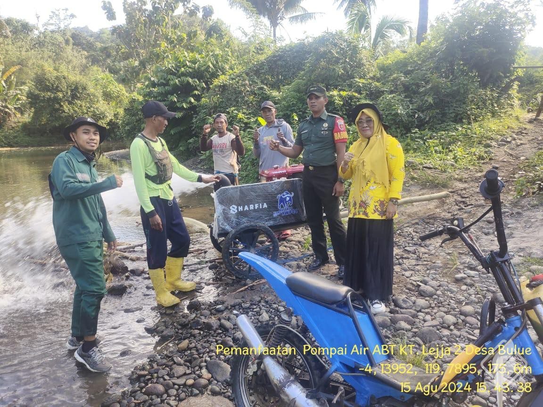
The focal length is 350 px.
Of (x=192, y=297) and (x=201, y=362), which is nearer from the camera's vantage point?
(x=201, y=362)

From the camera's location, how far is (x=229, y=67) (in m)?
16.5

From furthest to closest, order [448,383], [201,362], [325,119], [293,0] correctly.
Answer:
1. [293,0]
2. [325,119]
3. [201,362]
4. [448,383]

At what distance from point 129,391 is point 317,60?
1139 cm

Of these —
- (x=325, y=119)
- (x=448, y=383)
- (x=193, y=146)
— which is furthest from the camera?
(x=193, y=146)

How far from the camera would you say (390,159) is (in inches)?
126

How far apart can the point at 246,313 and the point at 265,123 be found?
304cm

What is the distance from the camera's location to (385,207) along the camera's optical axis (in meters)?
3.26

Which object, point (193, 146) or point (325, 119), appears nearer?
point (325, 119)

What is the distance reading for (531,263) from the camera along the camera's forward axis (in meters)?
3.96

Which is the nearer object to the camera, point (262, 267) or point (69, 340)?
point (262, 267)

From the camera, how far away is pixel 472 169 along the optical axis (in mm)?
7145

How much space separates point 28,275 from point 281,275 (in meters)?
5.31

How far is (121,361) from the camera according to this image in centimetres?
324

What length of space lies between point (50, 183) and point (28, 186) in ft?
42.1

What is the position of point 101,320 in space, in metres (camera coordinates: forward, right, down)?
(4.00, -1.95, 1.34)

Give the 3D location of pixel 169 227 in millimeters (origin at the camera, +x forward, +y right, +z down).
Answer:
(3947, -1153, 274)

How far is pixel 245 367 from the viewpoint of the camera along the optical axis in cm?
240

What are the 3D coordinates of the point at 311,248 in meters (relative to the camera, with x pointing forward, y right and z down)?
(5.36, 0.62, 0.68)

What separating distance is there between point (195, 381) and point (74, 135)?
2294 mm

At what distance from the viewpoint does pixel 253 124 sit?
11.8m

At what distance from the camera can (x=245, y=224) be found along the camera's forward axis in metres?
4.29

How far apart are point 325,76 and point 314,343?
35.2ft
